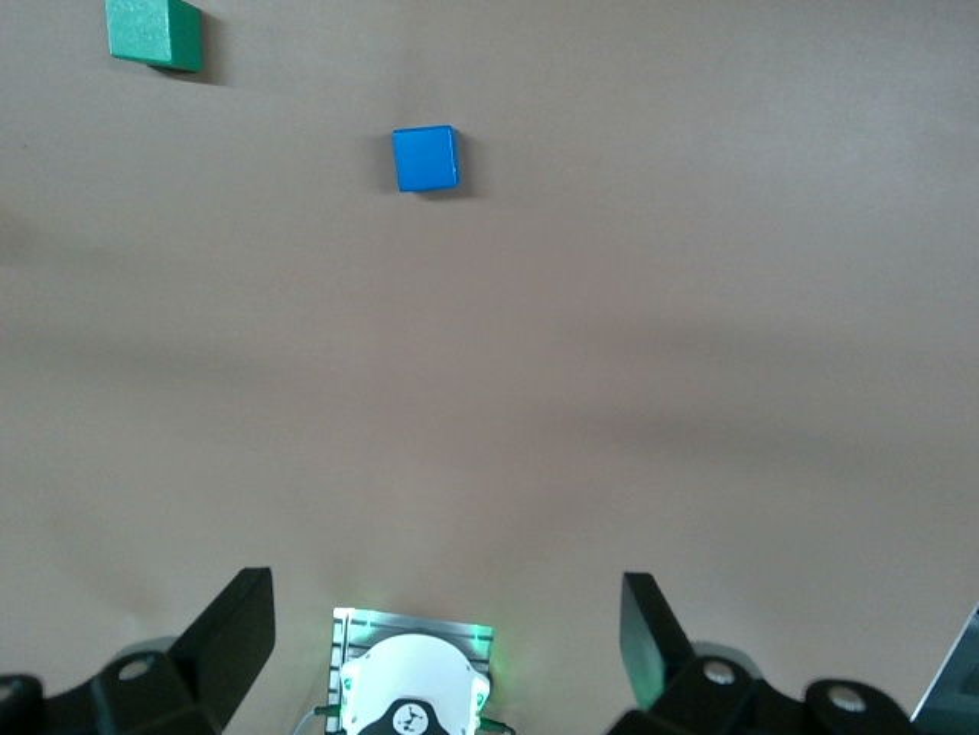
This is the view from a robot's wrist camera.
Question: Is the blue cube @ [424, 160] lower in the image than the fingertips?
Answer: No.

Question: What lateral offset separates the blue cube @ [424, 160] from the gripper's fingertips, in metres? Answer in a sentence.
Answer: The side offset from the fingertips to the blue cube @ [424, 160] works out to 0.042 m left.

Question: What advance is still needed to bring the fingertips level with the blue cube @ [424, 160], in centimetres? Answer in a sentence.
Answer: The gripper's remaining advance to be level with the blue cube @ [424, 160] is 34.7 cm.

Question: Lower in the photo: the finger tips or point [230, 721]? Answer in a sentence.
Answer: In the photo, point [230, 721] appears lower than the finger tips.

